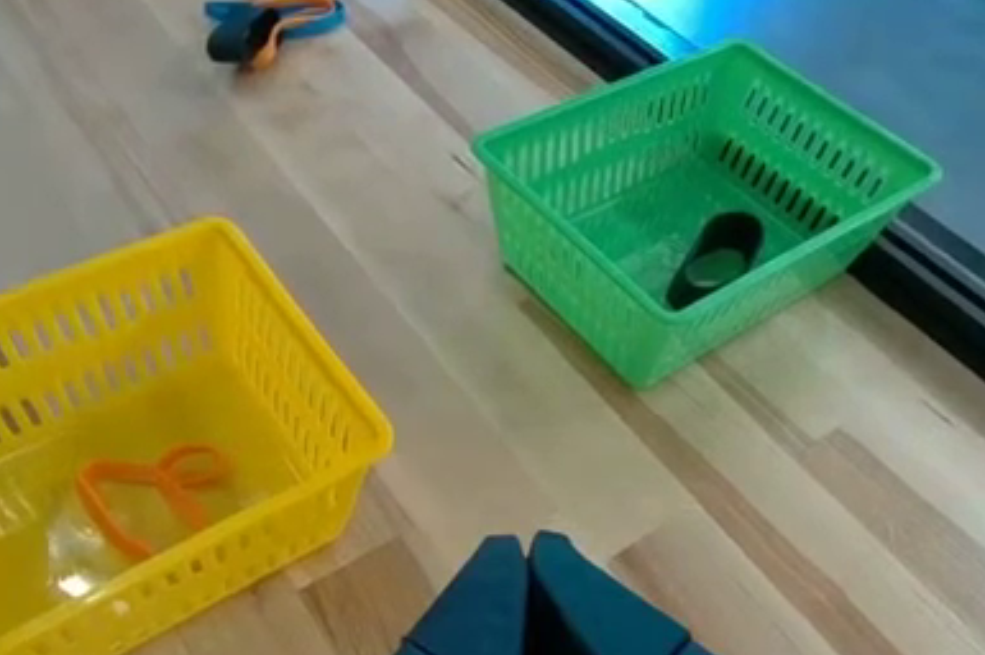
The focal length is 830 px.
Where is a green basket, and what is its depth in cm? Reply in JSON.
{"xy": [712, 134], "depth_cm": 38.9}
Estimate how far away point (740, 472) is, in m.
0.30
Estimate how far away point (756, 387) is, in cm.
32.4
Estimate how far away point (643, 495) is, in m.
0.29
